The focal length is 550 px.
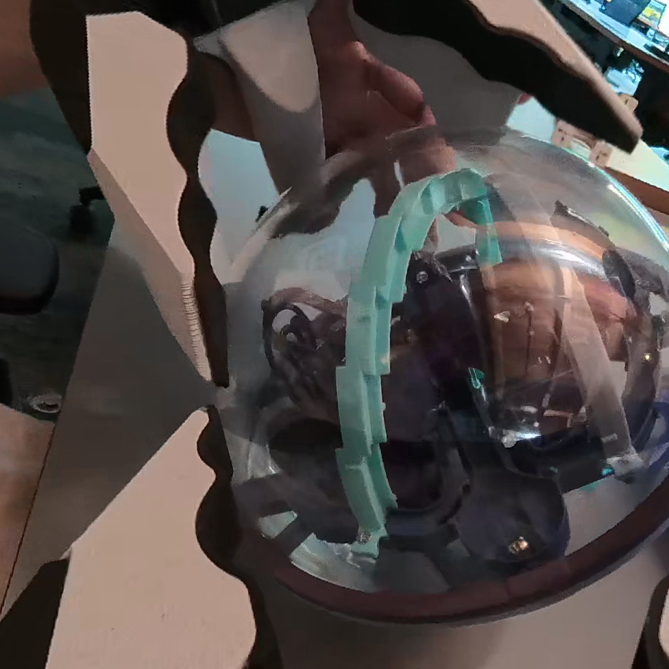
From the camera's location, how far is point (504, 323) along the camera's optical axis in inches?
4.83

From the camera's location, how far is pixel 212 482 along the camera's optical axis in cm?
10.3

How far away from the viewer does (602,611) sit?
21.4 centimetres

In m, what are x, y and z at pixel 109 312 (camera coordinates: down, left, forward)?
(-0.004, 0.098, 0.294)

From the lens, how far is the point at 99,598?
0.262 feet

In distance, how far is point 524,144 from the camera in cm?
15.2

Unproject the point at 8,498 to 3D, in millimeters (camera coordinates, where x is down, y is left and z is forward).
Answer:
(74, 132, 260)

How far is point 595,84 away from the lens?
0.154 meters

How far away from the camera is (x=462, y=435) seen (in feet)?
0.405

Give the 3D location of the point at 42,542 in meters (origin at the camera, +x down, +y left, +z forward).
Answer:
(0.071, 0.092, 0.196)

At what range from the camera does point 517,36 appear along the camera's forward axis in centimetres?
16.2

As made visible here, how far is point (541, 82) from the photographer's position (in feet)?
0.541
